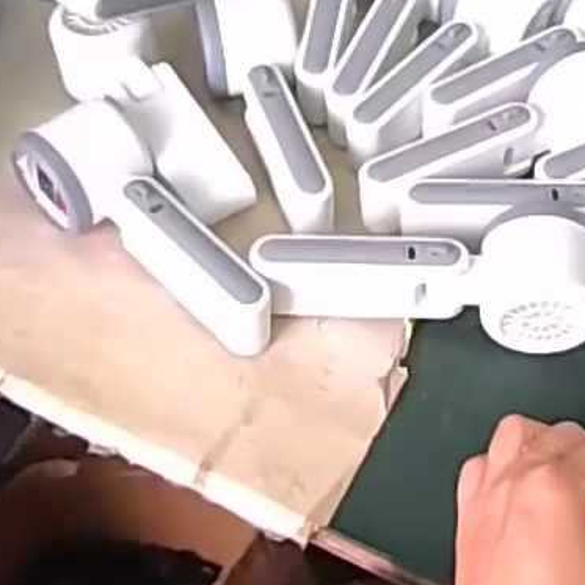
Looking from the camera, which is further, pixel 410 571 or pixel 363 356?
pixel 363 356

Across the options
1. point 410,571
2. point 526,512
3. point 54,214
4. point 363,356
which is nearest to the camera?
point 526,512

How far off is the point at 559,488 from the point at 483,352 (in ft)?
0.39

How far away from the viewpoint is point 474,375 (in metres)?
0.49

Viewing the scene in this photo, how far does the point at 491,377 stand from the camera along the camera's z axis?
1.610ft

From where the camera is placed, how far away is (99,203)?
1.732 ft

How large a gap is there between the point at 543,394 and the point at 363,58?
218mm

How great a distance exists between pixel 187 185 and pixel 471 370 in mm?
177

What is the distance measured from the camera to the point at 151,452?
479 mm

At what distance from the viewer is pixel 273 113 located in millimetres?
538

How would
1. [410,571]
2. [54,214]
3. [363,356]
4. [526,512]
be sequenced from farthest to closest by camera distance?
[54,214], [363,356], [410,571], [526,512]

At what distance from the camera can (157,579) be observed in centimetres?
103.2

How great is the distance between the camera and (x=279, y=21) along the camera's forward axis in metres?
0.58

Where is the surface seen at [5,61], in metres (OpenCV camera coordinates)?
(-0.184, -0.149, 0.661)

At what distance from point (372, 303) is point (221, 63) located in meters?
0.17

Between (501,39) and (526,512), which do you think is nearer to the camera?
(526,512)

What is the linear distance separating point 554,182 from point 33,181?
0.897ft

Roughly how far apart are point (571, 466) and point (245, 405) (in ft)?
0.53

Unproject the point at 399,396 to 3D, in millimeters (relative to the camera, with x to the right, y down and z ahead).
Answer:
(51, 50, 485)

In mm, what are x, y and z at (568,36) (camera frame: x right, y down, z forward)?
(158, -146, 563)

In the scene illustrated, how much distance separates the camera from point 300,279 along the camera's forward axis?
1.616 feet

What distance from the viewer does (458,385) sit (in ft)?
1.60

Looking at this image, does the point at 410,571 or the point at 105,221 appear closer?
the point at 410,571
